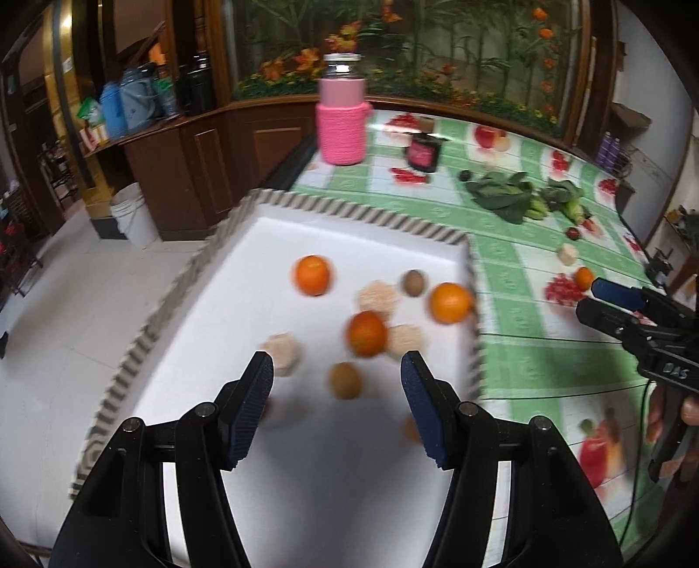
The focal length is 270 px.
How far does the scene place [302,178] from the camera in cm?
36.7

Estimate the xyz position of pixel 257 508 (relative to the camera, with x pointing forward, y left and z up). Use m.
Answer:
(0.115, 0.047, -0.132)

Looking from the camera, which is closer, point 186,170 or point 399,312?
point 399,312

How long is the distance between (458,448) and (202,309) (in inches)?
7.97

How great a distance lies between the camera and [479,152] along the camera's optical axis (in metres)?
0.454

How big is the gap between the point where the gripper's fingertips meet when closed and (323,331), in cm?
6.8

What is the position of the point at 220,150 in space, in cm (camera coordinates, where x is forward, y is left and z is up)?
(114.1, 58.5, 68.4)

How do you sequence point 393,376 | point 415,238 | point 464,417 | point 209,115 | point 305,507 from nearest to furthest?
point 464,417, point 305,507, point 393,376, point 415,238, point 209,115

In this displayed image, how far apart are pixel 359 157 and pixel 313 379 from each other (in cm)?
35.5

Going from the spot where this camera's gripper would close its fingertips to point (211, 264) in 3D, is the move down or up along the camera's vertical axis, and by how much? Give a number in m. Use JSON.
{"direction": "up", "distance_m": 0.054}

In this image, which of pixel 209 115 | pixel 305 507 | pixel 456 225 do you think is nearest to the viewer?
pixel 305 507

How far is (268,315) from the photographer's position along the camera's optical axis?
20.5cm

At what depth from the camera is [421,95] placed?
955 mm

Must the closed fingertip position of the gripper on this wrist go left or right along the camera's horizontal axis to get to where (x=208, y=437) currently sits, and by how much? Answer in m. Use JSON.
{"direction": "left", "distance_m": 0.038}

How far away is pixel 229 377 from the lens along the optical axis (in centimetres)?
16.9

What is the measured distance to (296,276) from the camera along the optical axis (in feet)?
0.669

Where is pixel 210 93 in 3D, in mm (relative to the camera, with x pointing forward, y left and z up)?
(917, 588, 901)

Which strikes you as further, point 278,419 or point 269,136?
point 269,136

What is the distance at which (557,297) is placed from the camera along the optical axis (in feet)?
0.742

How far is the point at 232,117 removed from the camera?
1.035 m

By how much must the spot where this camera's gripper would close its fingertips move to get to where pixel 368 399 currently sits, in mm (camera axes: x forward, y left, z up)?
(35, -21, -39)

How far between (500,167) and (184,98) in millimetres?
1327

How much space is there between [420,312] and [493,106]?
51.94 inches

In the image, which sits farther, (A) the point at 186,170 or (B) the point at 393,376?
(A) the point at 186,170

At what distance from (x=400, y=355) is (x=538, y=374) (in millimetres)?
132

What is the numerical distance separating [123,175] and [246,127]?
3.384ft

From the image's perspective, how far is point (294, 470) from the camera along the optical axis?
13.3 cm
